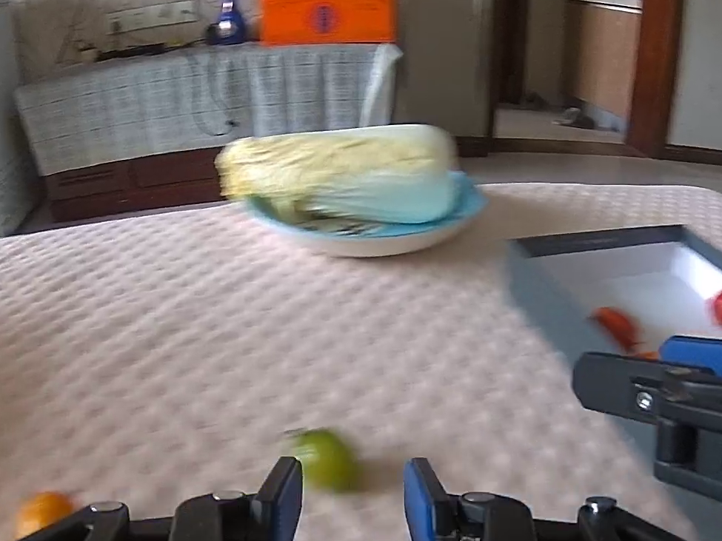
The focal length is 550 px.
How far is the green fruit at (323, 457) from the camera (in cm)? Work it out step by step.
Actual size ≈ 2.8 cm
Edge pixels: (323, 428), (323, 491)
Size in the image = 491 - 428 = 63 px
Depth = focal length * actual size / size in the image = 550 * 2.8 / 63 = 24.4 cm
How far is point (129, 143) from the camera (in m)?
1.588
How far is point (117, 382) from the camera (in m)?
0.305
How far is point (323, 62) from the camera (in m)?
1.532
